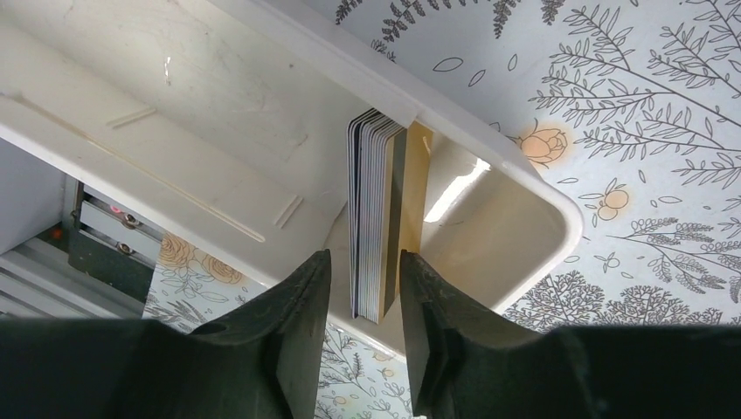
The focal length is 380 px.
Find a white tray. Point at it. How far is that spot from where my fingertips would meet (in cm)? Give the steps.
Where the fingertips would meet: at (366, 260), depth ≈ 14.9 cm
White tray: at (214, 153), depth ≈ 18.7 cm
Forward = object depth - fingertip depth = 18.7 - 14.9 = 3.8 cm
Right of the fingertips ≈ -7.7 cm
Down from the fingertips ≈ -4.9 cm
Distance = sqrt(forward^2 + right^2 + down^2) = sqrt(3.8^2 + (-7.7)^2 + (-4.9)^2) = 9.9 cm
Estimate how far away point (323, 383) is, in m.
0.281
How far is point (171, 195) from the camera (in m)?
0.154
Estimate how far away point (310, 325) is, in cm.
9.7
